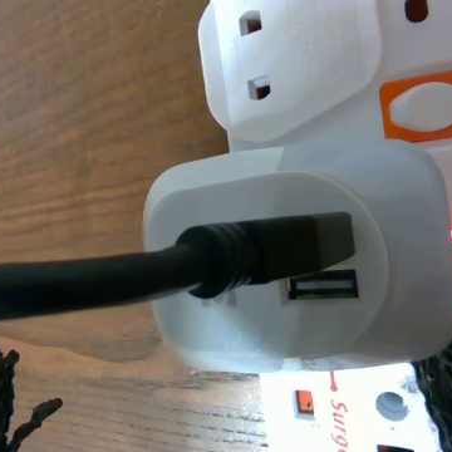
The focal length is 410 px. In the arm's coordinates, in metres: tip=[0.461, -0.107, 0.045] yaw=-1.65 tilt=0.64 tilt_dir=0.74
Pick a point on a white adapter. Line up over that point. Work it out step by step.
White adapter: pixel (363, 315)
Where the gripper would land: (198, 373)
Gap right in the picture: about 0.037 m
Gap up in the picture: about 0.019 m
Picture right, in the arm's axes = (cos(yaw), sin(yaw)) = (cos(-1.65), sin(-1.65)) = (-0.079, -0.997)
Picture up, in the arm's axes = (-sin(yaw), cos(yaw)) = (0.997, -0.079)
Move = gap right * picture right + gap up * picture up = 0.037 * (-0.079, -0.997) + 0.019 * (0.997, -0.079) = (0.016, -0.038) m
Goal = tip + move = (0.461, -0.107) + (0.016, -0.038) = (0.477, -0.145) m
Length of the move = sqrt(0.016^2 + (-0.038)^2) = 0.041 m
Already lined up (within 0.02 m)? 0.041 >= 0.02, so no
